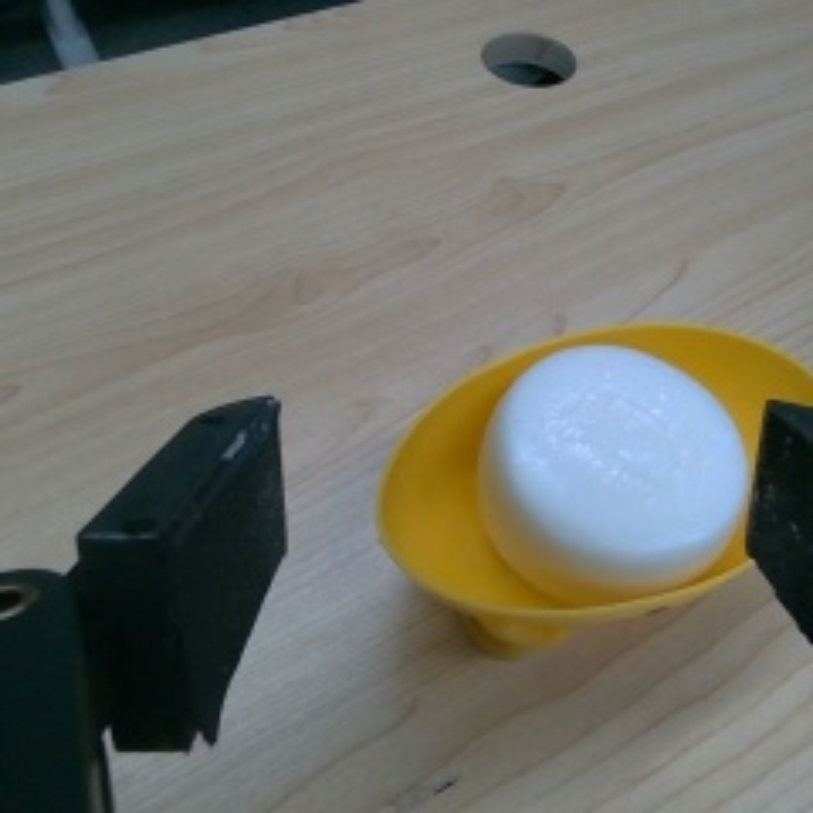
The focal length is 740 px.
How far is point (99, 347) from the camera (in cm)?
25.8
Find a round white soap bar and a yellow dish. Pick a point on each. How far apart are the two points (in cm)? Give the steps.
Round white soap bar: at (614, 455), depth ≈ 17.5 cm
Yellow dish: at (428, 526), depth ≈ 18.3 cm
Difference in the image plane ≈ 4.8 cm
Depth difference = 18.3 - 17.5 = 0.8 cm
Distance = √(difference in the image plane² + depth difference²) = √(4.8² + 0.8²) = 4.9 cm
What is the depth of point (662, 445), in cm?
17.8
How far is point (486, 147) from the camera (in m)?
0.335
